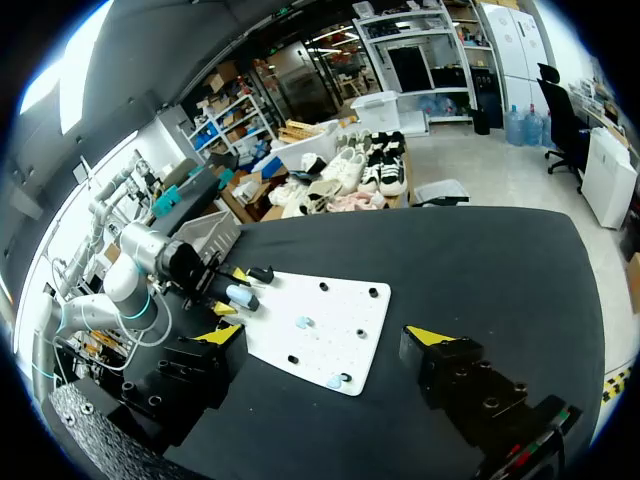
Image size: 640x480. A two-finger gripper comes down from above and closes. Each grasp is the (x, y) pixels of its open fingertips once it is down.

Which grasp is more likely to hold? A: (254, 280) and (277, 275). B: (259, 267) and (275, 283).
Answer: B

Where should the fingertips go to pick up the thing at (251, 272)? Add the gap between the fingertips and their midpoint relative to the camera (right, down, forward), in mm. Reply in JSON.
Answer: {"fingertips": [[259, 290], [273, 266]], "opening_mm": 56, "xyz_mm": [-109, 51, 385]}

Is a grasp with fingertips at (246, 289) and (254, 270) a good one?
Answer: No

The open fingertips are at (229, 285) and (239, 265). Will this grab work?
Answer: Yes

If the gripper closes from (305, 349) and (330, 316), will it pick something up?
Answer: No

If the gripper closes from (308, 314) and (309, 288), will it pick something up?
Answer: No

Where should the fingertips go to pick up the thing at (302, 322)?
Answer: [[290, 331], [325, 323]]

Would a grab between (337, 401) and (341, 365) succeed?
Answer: Yes

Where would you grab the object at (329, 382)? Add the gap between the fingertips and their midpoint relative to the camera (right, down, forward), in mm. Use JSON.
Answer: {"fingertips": [[335, 397], [345, 369]], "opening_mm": 36, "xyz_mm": [19, 156, 213]}

